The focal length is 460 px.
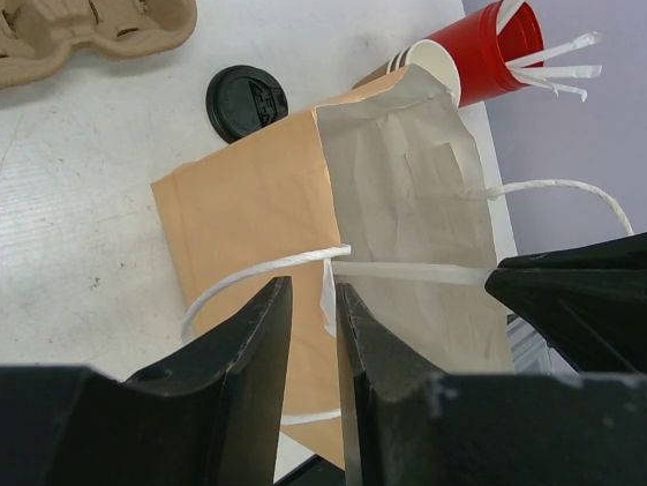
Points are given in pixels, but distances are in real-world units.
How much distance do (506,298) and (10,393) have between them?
0.215 m

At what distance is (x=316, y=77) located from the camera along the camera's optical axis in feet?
1.758

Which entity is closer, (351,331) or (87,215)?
(351,331)

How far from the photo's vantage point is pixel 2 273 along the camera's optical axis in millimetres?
353

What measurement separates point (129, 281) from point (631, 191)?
675mm

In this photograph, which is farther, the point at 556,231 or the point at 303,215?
the point at 556,231

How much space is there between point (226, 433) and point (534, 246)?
2.698 feet

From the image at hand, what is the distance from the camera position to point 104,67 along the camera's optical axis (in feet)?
1.312

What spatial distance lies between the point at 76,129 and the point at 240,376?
389mm

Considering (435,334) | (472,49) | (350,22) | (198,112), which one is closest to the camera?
(435,334)

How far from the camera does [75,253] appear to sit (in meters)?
0.383

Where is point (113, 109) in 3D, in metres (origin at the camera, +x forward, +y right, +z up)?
(0.404, -0.188, 0.120)

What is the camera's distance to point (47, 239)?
371 millimetres

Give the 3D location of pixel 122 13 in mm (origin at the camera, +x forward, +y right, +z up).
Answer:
(396, -178, 203)

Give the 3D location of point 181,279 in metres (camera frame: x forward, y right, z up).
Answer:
(0.404, -0.126, -0.033)

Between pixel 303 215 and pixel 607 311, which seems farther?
pixel 303 215

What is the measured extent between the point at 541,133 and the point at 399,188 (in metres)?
0.519

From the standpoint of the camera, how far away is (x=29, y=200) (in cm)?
36.4

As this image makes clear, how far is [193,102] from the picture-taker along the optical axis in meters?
0.447

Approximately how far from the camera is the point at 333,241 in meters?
0.215

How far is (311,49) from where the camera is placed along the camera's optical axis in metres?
0.534

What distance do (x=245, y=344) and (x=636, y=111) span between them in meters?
0.719

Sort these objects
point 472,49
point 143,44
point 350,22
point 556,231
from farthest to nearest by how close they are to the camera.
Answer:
point 556,231, point 350,22, point 472,49, point 143,44
